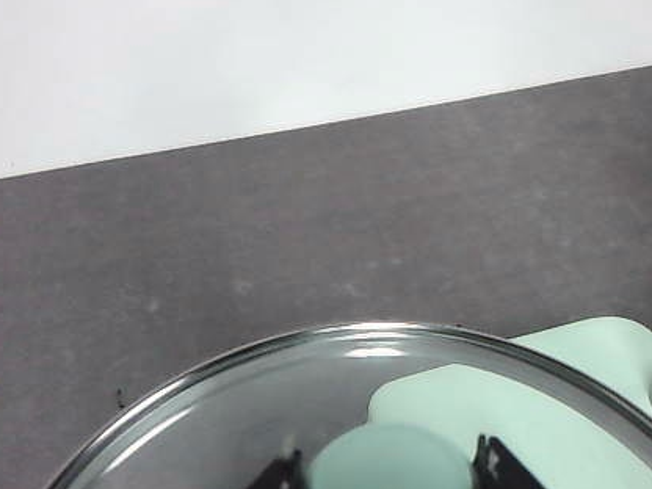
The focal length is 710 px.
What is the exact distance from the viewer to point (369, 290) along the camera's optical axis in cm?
53.5

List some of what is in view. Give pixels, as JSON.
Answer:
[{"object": "glass disc", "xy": [177, 469]}]

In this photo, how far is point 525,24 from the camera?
698 mm

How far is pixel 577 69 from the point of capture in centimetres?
74.5

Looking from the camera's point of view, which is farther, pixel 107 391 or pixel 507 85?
pixel 507 85

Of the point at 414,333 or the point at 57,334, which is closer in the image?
the point at 414,333

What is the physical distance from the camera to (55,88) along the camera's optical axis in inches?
25.00

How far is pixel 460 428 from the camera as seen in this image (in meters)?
0.17

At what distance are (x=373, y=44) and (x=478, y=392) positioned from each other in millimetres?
548

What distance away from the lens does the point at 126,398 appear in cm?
47.1

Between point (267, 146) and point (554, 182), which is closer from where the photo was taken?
point (554, 182)

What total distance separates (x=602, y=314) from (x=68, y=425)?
368 mm

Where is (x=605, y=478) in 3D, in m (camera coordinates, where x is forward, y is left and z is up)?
(0.155, -0.064, -0.053)

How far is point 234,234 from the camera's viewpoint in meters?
0.59

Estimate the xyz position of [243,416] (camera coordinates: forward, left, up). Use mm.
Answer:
(173, 20, -42)

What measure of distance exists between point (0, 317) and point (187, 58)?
0.27 meters

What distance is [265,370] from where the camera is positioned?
0.18 meters

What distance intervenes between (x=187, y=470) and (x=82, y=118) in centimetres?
54.8
